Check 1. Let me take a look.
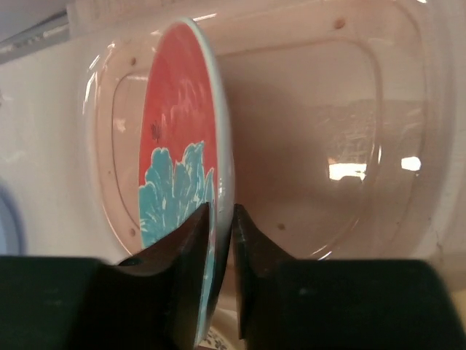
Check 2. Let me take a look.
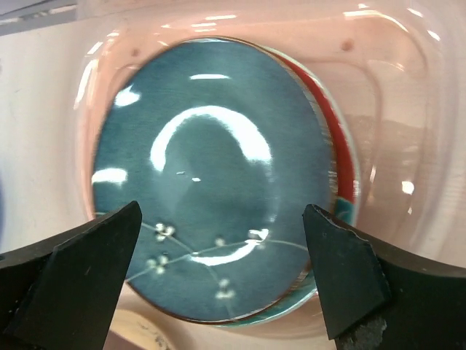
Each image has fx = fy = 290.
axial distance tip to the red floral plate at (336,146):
1.7 in.
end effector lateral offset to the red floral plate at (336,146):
2.7 in right.
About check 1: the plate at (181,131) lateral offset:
1.3 in left.
